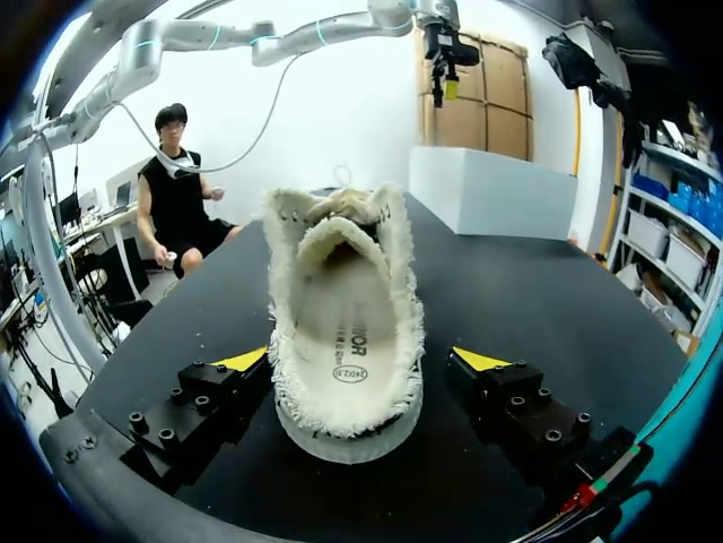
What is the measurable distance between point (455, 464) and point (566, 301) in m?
0.22

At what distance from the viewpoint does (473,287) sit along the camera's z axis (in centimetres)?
22.8

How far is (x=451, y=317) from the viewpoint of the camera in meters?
0.19

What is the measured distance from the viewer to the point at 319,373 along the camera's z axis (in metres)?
0.11

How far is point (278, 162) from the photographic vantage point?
55.82 inches

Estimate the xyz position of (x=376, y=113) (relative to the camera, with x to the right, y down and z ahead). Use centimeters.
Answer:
(8.4, -97.2, 127.2)

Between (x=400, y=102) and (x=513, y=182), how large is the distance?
1279mm

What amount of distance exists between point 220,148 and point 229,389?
1.85 m

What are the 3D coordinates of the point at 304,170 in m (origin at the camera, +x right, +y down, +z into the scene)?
(-0.387, -0.647, 1.446)

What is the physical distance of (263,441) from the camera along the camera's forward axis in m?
0.09

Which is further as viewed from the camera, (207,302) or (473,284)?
(473,284)

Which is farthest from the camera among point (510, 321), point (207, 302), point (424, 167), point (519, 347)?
point (424, 167)

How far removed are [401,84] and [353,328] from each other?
1607mm

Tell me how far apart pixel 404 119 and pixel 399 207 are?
1480mm

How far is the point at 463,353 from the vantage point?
0.312 feet

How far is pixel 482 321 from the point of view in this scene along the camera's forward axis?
0.18m

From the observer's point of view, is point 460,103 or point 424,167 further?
point 460,103

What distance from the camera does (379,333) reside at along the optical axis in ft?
0.43

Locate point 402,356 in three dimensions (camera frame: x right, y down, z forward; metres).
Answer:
(0.016, 0.037, 0.094)

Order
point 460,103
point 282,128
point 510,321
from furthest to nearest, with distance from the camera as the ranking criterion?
1. point 282,128
2. point 460,103
3. point 510,321

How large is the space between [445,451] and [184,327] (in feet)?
0.71

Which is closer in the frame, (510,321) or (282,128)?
(510,321)

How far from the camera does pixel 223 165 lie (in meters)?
1.40
